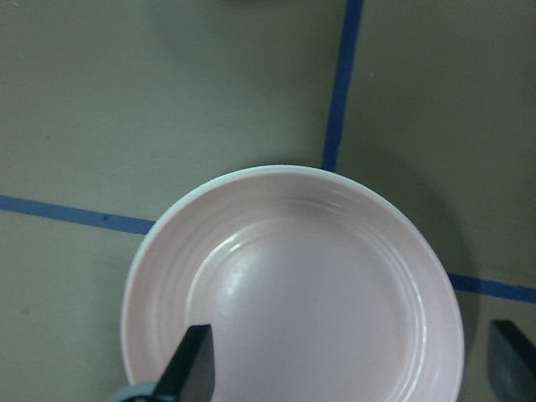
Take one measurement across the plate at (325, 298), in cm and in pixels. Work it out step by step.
Actual span ≈ 19.1 cm
Edges: (127, 283), (449, 283)
Span in pixels = 449 - 127 = 322 px
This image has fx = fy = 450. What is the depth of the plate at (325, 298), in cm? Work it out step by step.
Distance from the camera = focal length × actual span / span in pixels = 450 × 19.1 / 322 = 26.7 cm
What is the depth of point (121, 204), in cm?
29.6
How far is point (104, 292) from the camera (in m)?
0.303
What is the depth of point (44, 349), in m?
0.311
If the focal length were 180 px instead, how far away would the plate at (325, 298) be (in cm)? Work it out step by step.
Distance from the camera = focal length × actual span / span in pixels = 180 × 19.1 / 322 = 10.7 cm
